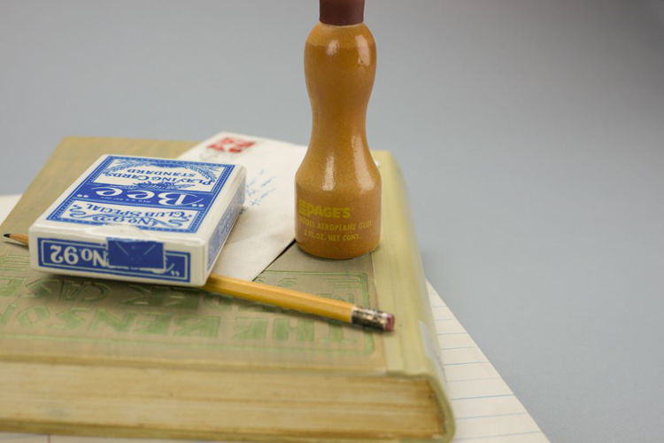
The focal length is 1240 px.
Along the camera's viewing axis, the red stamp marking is 62.3 cm out.
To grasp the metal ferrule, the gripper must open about 0.6 cm.
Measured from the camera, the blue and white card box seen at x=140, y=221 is 46.1 cm away.
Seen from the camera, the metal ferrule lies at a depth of 44.6 cm.
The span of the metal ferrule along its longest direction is 1.5 cm.
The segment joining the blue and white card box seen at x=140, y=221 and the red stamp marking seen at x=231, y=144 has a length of 16.8 cm.
